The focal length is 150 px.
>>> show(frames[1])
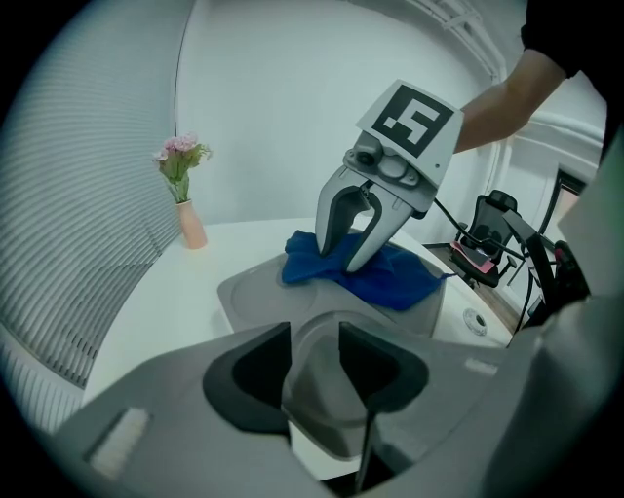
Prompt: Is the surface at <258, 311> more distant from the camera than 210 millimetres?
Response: No

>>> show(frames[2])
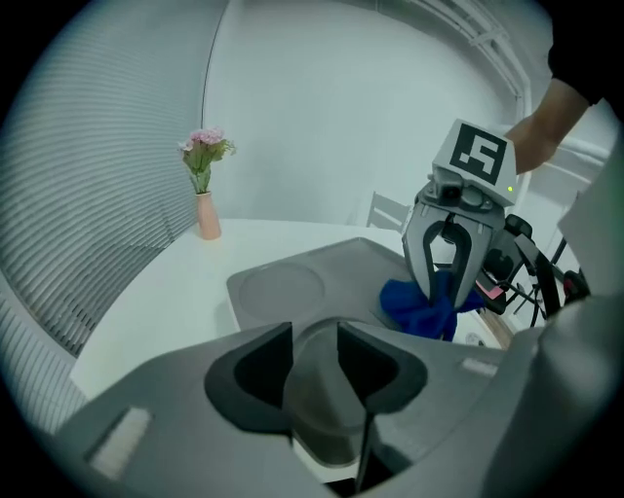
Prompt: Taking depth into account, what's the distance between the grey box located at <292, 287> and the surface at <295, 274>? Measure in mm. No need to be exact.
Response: 24

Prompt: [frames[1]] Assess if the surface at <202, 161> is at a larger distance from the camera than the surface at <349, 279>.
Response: Yes

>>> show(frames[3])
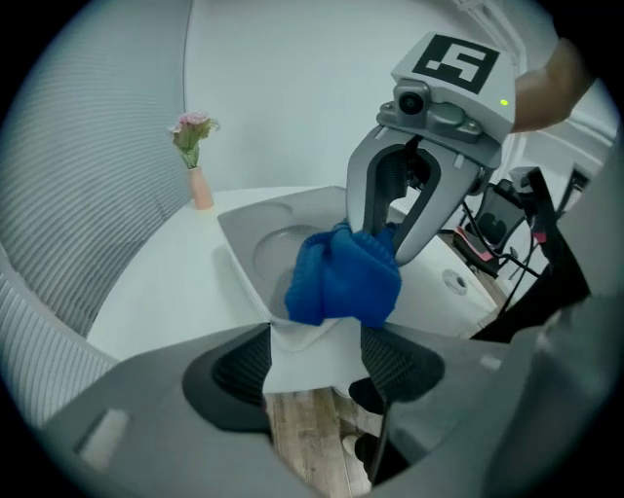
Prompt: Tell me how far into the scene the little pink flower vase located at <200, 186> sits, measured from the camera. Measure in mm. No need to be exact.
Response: 347

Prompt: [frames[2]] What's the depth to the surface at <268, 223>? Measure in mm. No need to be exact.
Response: 501

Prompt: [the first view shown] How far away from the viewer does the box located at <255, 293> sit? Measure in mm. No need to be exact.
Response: 148

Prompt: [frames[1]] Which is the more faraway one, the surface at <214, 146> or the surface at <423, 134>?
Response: surface at <214, 146>

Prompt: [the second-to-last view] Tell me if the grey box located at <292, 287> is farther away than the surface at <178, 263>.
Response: No

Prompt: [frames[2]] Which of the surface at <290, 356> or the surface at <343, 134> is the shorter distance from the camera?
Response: surface at <290, 356>

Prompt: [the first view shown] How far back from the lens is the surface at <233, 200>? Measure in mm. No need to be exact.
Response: 935

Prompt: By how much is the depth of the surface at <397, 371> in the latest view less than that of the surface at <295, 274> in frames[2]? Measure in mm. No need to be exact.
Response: 146

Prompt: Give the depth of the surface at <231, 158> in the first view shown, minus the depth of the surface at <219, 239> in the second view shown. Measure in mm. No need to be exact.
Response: 419

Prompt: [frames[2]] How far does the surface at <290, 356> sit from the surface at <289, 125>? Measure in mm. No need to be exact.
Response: 1128

